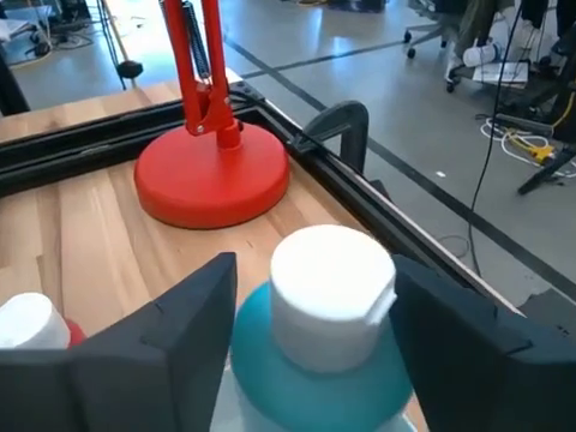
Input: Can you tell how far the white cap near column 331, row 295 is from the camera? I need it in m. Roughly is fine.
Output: 0.08 m.
